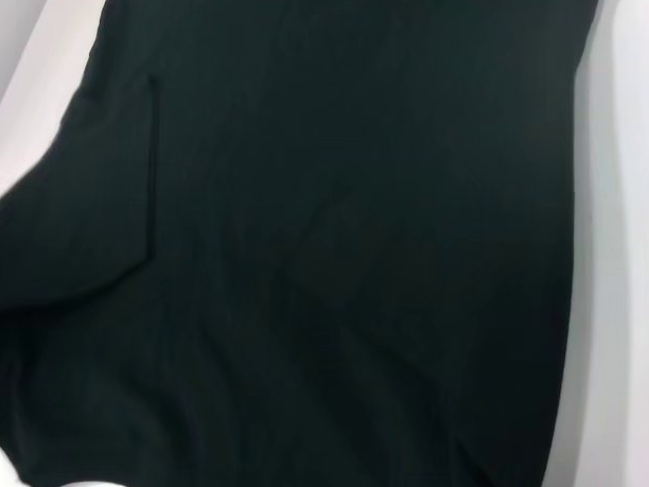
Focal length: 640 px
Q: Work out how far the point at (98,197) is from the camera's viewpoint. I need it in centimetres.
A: 52.9 centimetres.
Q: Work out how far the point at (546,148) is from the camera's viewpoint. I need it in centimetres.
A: 32.5 centimetres.
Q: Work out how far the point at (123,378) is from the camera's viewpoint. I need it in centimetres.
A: 43.9 centimetres.
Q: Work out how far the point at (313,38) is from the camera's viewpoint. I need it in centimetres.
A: 41.4 centimetres.
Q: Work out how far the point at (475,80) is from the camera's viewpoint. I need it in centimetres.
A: 35.5 centimetres.
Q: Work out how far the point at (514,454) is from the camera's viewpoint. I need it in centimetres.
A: 28.4 centimetres.
